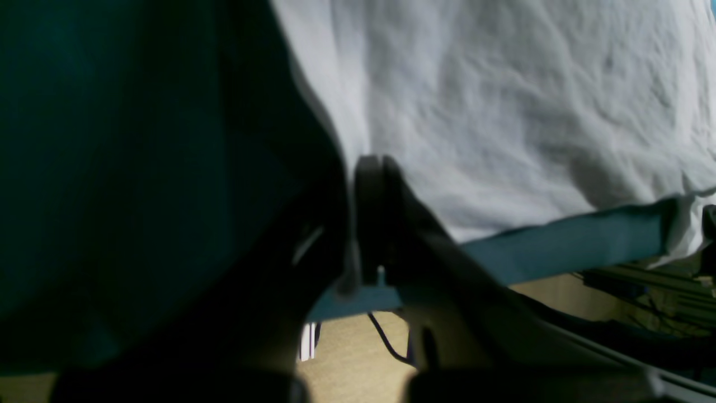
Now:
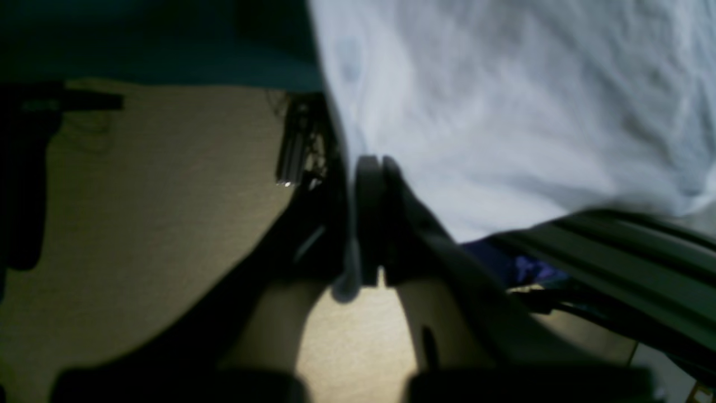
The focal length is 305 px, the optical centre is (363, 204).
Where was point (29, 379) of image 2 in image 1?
out of view
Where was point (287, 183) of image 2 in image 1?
hidden
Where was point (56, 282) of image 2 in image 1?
out of view
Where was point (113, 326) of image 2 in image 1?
out of view
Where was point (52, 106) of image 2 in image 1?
out of view
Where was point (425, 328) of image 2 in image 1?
on the gripper
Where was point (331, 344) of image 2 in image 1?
out of view
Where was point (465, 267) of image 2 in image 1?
on the gripper
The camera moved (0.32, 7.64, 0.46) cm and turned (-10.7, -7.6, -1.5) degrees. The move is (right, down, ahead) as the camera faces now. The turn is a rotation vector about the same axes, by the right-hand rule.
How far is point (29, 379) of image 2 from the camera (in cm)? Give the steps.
Match in image 1: out of view, so can't triangulate
Depth by eye ≈ 76.8 cm
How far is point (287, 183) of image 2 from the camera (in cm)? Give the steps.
Match in image 1: hidden, so can't triangulate
Depth by eye ≈ 87.1 cm
